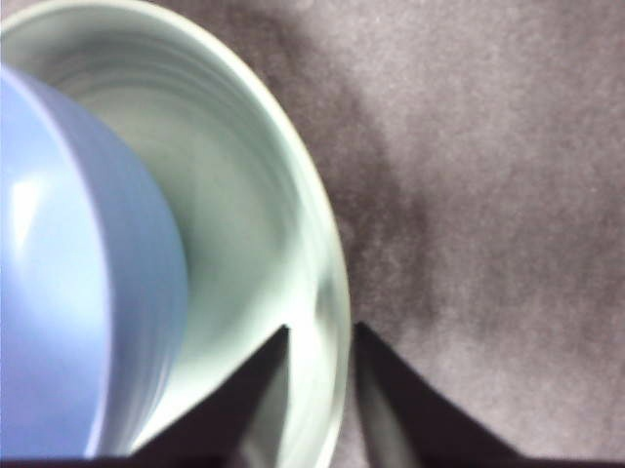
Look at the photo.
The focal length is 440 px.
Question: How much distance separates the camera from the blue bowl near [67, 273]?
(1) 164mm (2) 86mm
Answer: 1

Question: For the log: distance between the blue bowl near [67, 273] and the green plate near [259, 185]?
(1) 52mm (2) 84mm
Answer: 2

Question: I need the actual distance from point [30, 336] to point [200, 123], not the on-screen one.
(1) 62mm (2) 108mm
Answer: 2

